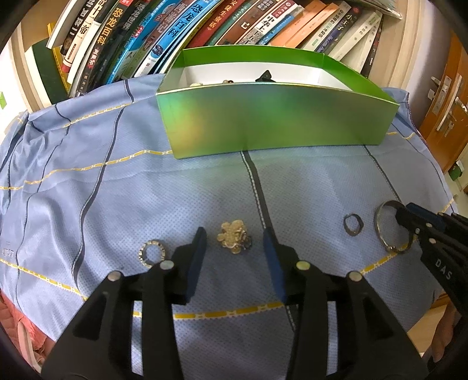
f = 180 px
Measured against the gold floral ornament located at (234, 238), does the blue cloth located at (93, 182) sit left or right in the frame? left
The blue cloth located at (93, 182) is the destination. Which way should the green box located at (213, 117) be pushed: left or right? left
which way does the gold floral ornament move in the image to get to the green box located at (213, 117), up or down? up
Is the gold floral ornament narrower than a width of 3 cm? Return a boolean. true
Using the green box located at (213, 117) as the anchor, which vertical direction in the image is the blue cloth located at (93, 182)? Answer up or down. down
